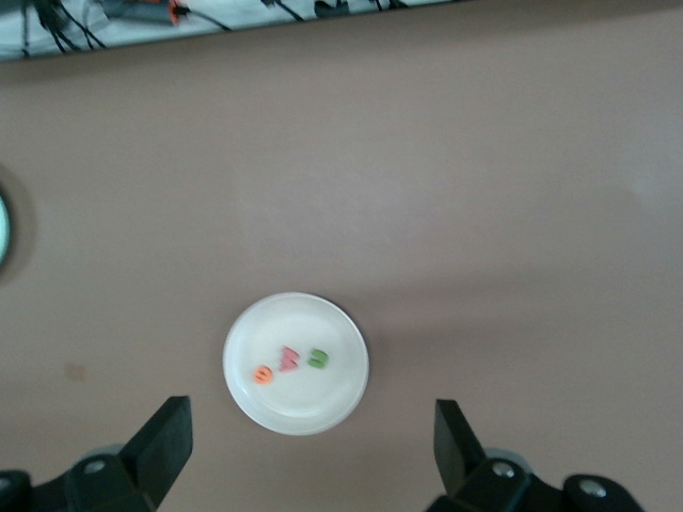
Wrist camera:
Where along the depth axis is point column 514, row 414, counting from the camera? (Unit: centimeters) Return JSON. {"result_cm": 57.7}
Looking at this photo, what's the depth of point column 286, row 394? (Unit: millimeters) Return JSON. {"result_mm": 588}
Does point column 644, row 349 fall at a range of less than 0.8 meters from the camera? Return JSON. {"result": true}
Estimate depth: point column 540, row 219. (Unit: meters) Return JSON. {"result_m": 0.566}
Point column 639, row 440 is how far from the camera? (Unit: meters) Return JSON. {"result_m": 0.568}
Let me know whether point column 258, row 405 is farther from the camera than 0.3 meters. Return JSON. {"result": true}
